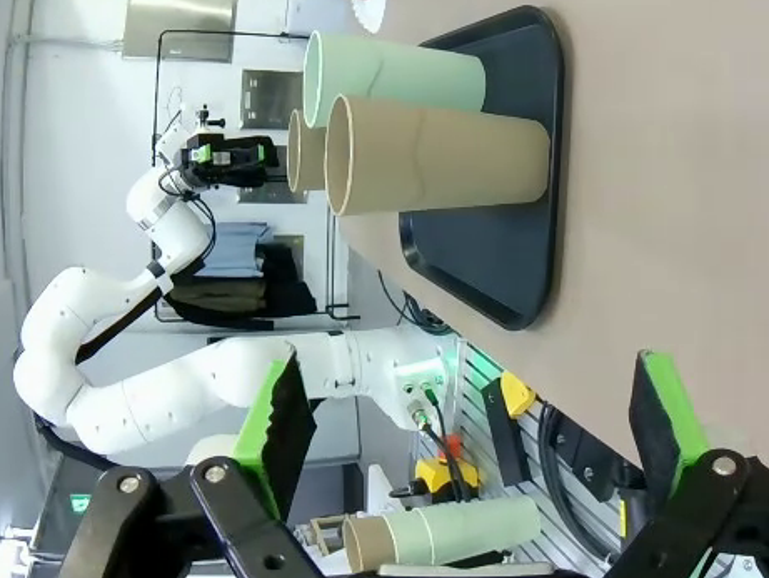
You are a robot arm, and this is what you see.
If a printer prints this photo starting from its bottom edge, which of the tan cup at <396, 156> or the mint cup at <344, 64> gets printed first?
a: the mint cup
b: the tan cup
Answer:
b
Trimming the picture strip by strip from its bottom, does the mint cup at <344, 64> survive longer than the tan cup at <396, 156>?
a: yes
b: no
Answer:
a
